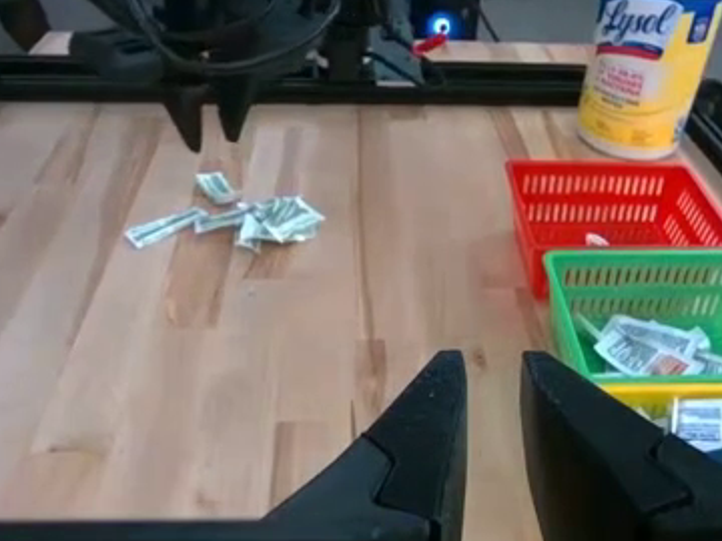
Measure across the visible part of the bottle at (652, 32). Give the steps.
True size ~ 10.1 cm
Edges: (598, 21), (710, 44)
Size in the image = sqrt((710 - 598)**2 + (44 - 21)**2) = 114 px
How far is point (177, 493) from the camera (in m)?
0.34
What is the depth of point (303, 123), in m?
0.66
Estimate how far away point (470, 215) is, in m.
0.56
